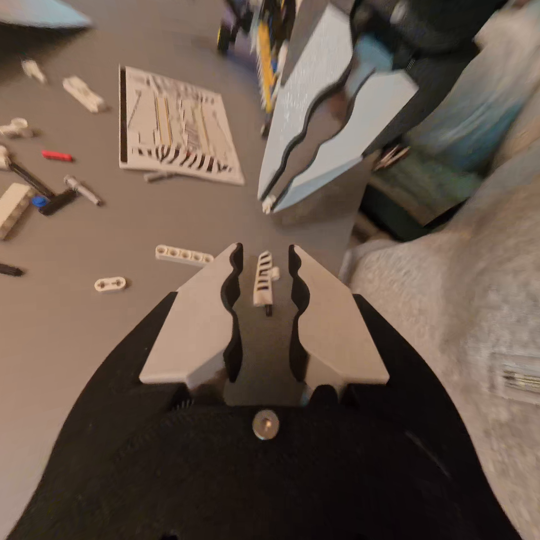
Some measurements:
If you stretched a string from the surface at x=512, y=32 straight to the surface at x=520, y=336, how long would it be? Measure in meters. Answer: My estimate is 0.250 m.
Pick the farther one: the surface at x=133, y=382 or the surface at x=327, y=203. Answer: The surface at x=327, y=203 lies farther out.
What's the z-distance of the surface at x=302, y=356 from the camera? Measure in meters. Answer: Estimated at 0.072 m.
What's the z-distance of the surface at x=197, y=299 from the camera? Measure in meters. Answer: Depth: 0.090 m.
